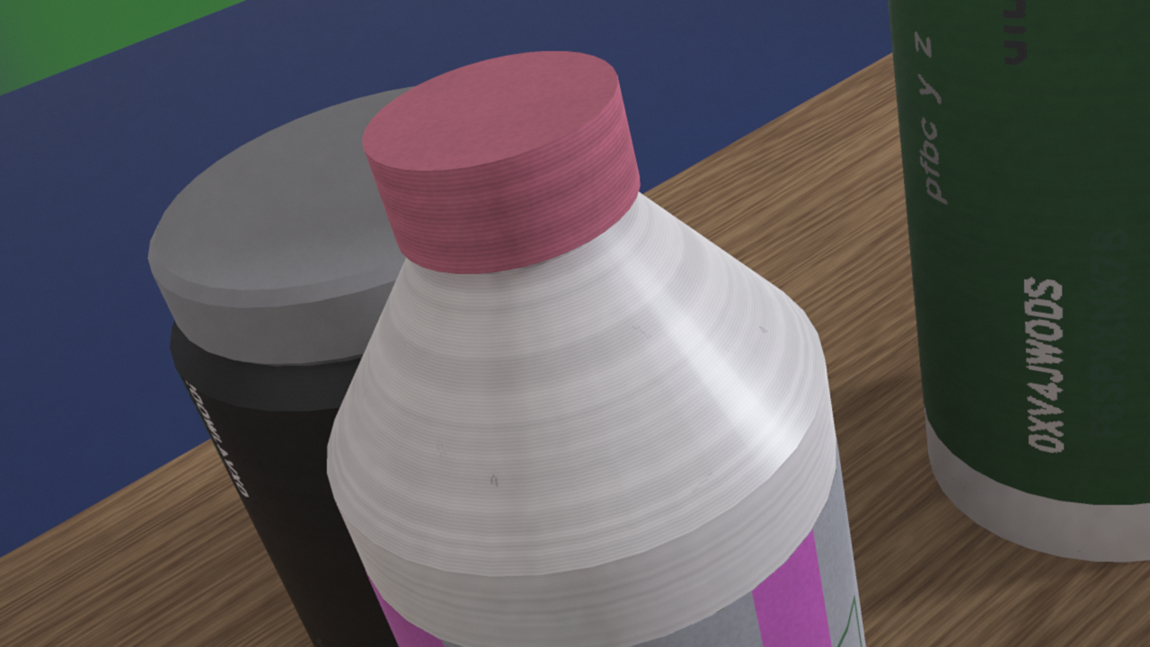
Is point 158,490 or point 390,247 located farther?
point 158,490

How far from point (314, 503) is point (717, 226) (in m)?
0.199

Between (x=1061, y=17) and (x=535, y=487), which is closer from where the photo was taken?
(x=535, y=487)

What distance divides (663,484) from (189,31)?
4486 millimetres

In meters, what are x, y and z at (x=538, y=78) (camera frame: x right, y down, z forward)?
(-0.004, -0.029, 0.144)

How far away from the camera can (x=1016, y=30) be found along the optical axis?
7.31 inches

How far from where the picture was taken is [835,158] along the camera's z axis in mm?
396

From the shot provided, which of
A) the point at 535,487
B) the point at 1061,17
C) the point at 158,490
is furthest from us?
the point at 158,490

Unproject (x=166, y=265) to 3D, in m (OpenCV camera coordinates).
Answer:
(-0.069, -0.010, 0.207)

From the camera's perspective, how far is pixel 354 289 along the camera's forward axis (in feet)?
0.618

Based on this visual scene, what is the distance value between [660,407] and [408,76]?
3.394m

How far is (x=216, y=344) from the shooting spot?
0.202m

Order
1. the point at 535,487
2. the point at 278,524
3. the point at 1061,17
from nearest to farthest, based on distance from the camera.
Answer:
1. the point at 535,487
2. the point at 1061,17
3. the point at 278,524

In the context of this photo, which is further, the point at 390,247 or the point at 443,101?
the point at 390,247

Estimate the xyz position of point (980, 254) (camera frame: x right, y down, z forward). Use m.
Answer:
(0.071, -0.012, 0.214)

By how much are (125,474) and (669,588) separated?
2.141 metres

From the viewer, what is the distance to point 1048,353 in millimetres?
216

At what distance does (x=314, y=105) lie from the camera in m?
3.405

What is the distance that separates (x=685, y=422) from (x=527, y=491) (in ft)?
0.063

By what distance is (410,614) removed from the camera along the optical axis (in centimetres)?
15.1

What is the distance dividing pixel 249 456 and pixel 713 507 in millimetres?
104

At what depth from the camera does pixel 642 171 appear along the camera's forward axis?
262.7cm

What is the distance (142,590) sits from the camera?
0.970 ft
